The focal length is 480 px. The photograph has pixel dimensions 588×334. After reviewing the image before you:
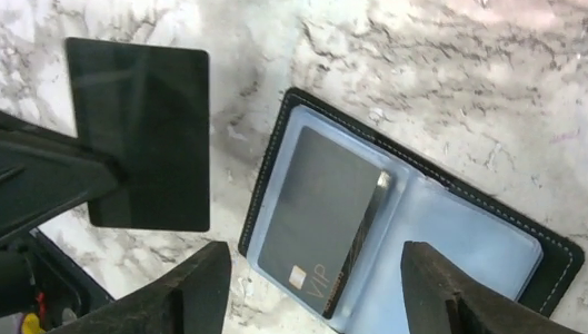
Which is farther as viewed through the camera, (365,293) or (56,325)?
(56,325)

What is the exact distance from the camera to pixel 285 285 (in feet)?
0.844

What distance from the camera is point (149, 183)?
21.5 cm

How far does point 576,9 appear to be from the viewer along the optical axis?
0.165m

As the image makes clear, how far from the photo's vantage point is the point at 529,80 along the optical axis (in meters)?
0.178

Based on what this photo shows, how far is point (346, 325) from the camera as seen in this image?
0.237m

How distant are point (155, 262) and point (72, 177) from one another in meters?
0.167

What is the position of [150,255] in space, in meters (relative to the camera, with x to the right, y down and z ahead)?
(-0.105, 0.066, 0.363)

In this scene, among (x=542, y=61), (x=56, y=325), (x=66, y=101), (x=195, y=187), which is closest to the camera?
(x=542, y=61)

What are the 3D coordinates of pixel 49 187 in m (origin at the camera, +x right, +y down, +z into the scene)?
(-0.100, 0.009, 0.207)

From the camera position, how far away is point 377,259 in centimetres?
22.1

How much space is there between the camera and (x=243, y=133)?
285 mm

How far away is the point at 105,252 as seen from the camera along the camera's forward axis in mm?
408

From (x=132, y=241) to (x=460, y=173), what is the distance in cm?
26.7

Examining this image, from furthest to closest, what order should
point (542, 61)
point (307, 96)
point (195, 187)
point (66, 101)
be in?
point (66, 101)
point (307, 96)
point (195, 187)
point (542, 61)

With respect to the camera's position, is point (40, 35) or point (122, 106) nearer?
point (122, 106)

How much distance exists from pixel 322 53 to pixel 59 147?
125mm

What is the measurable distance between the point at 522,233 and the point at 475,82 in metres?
0.063

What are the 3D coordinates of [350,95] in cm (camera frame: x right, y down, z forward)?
(2.8, -3.4, 23.3)

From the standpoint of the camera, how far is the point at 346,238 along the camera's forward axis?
230 millimetres

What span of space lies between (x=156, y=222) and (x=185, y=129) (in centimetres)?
4.7

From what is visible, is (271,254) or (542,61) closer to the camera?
(542,61)

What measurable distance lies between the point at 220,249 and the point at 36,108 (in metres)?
0.401
